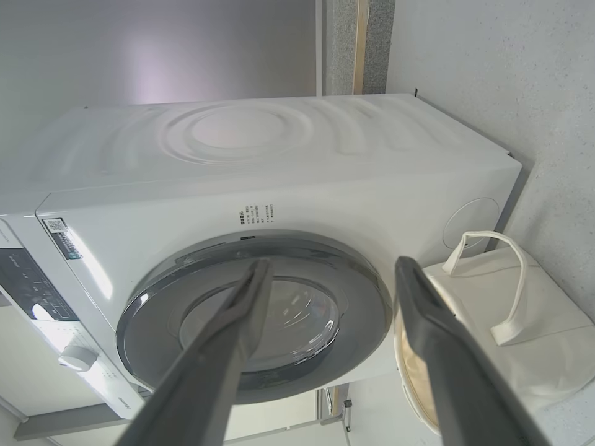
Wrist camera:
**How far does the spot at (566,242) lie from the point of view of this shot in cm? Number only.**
42.3

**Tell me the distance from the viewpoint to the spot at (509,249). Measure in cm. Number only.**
48.4

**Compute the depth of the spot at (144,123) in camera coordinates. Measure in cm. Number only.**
62.8

